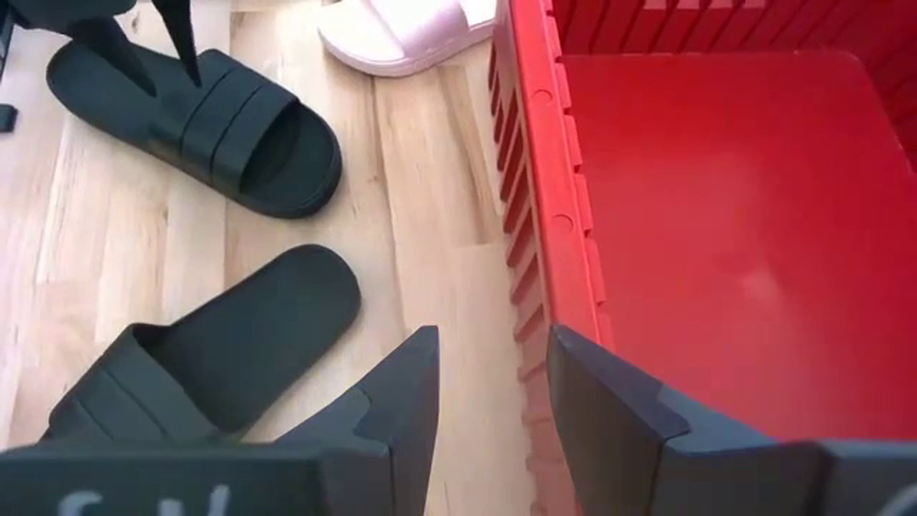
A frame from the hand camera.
1. Does the end effector need a leftward or rightward shift to align with the pink slide at (390,36)? Format: JSON
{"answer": "left"}
2. Estimate how far from the lens the strap at (424,22) is. Report lengths in mm. Format: JSON
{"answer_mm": 432}
3. How far must I translate sideways so my jaws align with the black slide at (231,129), in mm? Format: JSON Use signs: + is left.
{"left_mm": 187}
4. The strap at (424,22) is the target. How far do I shift sideways and vertically to align, in mm? Format: JSON Use signs: + is left and down.
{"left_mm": 41, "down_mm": -111}
5. How far away along the pointing direction is the black slide at (231,129) from the gripper fingertips, in mm? Format: JSON
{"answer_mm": 278}
6. How far ahead of the fingertips is the pink slide at (390,36), measured along the gripper's pointing direction, in mm? Format: JSON
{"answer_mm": 391}
